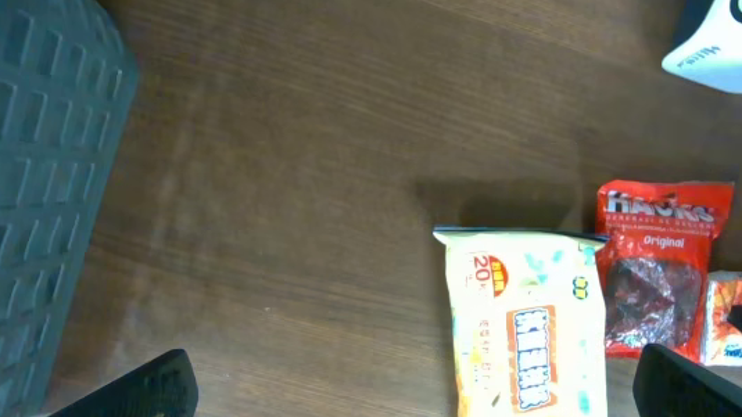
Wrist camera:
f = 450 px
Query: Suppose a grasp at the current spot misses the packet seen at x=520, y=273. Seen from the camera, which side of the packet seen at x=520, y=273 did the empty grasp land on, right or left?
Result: Left
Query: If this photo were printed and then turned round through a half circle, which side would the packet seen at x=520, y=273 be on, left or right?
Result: Left
